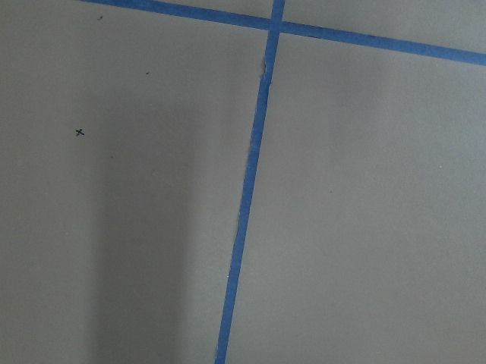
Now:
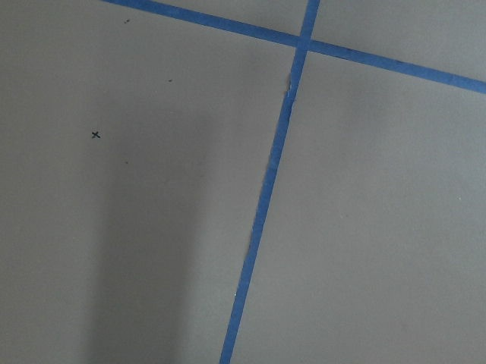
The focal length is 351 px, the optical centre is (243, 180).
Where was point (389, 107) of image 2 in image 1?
[364, 82]
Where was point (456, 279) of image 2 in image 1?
[442, 246]
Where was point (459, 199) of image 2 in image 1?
[440, 167]
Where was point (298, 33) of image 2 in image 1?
[269, 16]
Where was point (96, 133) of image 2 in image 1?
[79, 131]
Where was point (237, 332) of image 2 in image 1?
[233, 312]
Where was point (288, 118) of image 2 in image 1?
[266, 101]
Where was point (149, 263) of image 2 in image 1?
[142, 252]
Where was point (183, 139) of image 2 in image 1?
[165, 130]
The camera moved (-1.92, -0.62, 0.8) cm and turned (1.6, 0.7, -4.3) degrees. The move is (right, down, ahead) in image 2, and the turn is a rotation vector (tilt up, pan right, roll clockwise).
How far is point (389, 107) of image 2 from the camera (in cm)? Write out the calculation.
In image 1: (364, 82)
Lens distortion: small
Corrected for the turn = (364, 82) rotated by (-1.6, -0.7, 4.3) degrees = (365, 102)
Disparity in x = 365 − 389 = -24 px
Pixels from centre = 365 − 243 = 122 px
Depth = (focal length × move right − pixels from centre × move ahead) ÷ disparity = (351 × (-1.92) − 122 × 0.8) ÷ (-24) = (-673.92 − 97.6) ÷ (-24) = -771.52 ÷ (-24) = 32.1 cm
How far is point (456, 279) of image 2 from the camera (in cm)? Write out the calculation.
In image 1: (442, 246)
Lens distortion: small
Corrected for the turn = (442, 246) rotated by (-1.6, -0.7, 4.3) degrees = (432, 270)
Disparity in x = 432 − 456 = -24 px
Pixels from centre = 432 − 243 = 189 px
Depth = (focal length × move right − pixels from centre × move ahead) ÷ disparity = (351 × (-1.92) − 189 × 0.8) ÷ (-24) = (-673.92 − 151.2) ÷ (-24) = -825.12 ÷ (-24) = 34.4 cm
